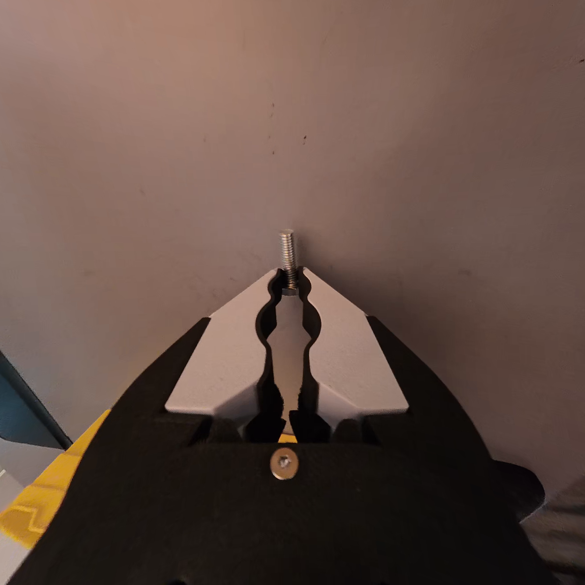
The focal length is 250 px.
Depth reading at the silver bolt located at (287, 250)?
Judging by eye, the silver bolt located at (287, 250) is 139 millimetres from the camera.

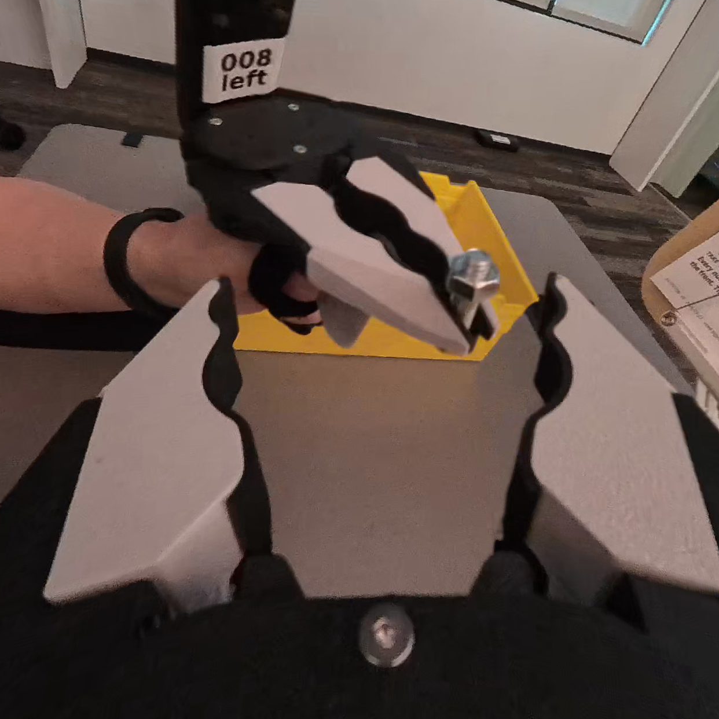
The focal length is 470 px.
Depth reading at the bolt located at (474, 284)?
Judging by eye, the bolt located at (474, 284) is 141 millimetres from the camera.

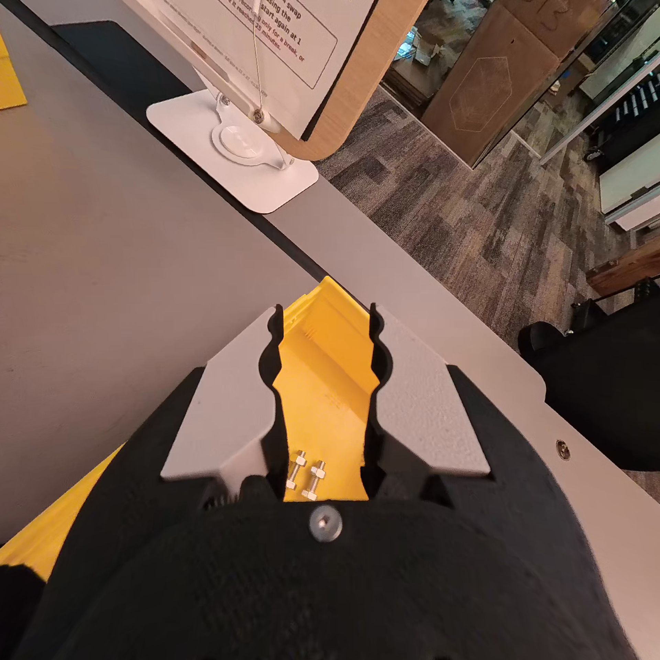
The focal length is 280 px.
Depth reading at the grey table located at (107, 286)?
Judging by eye, the grey table located at (107, 286) is 296 millimetres from the camera.

